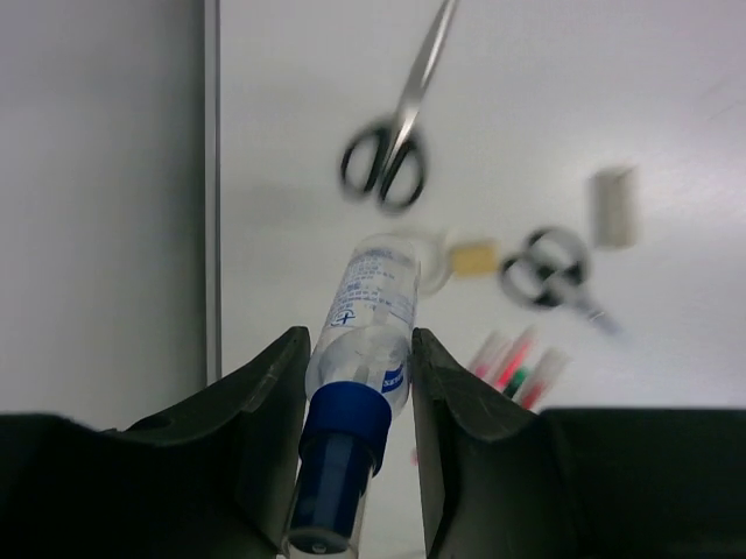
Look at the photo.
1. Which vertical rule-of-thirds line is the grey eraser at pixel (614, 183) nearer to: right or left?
Right.
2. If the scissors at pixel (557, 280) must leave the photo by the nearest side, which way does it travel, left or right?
Right.
